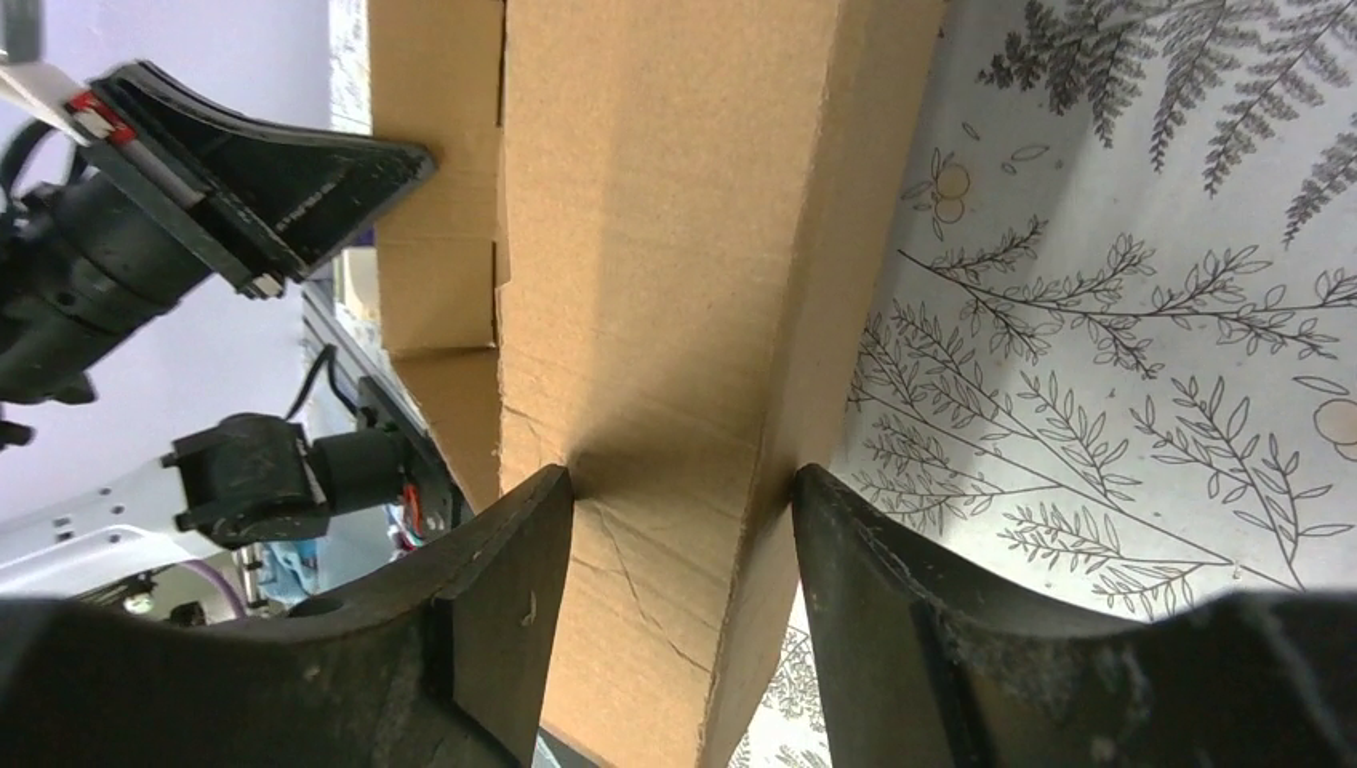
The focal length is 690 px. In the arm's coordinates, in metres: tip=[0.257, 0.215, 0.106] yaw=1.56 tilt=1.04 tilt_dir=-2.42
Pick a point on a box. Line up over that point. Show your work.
Box: pixel (700, 164)
Going straight down, the gripper lands at: (681, 476)
Gap right in the picture ≈ 0.022 m
Gap up in the picture ≈ 0.061 m
Picture right, in the arm's axes = (cos(yaw), sin(yaw)) = (cos(1.56), sin(1.56)) = (0.011, 1.000)
Picture up, in the arm's axes = (-sin(yaw), cos(yaw)) = (-1.000, 0.011)
Move = gap right × picture right + gap up × picture up = 0.022 × (0.011, 1.000) + 0.061 × (-1.000, 0.011) = (-0.061, 0.023) m
Goal = tip + move = (0.257, 0.215) + (-0.061, 0.023) = (0.196, 0.238) m
Length of the move = √((-0.061)² + 0.023²) = 0.065 m
Already lined up (within 0.02 m)? 0.065 ≥ 0.02, so no
